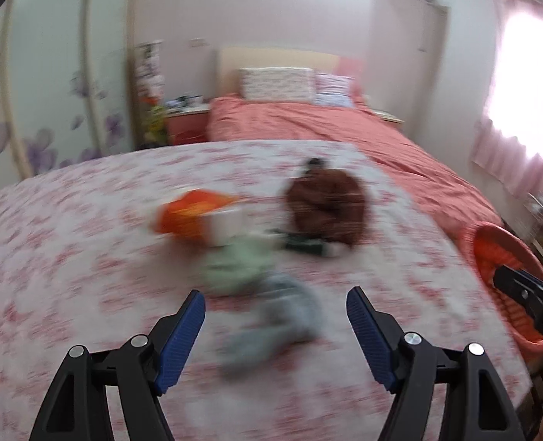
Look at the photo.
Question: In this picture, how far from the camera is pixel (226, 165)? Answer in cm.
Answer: 39.0cm.

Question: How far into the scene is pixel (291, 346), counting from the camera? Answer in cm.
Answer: 16.3cm.

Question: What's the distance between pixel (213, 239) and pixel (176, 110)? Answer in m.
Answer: 2.090m.

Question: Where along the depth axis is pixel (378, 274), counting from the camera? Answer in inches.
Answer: 8.8in.

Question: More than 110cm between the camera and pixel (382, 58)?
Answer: Yep.

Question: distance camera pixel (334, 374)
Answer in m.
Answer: 0.145m.

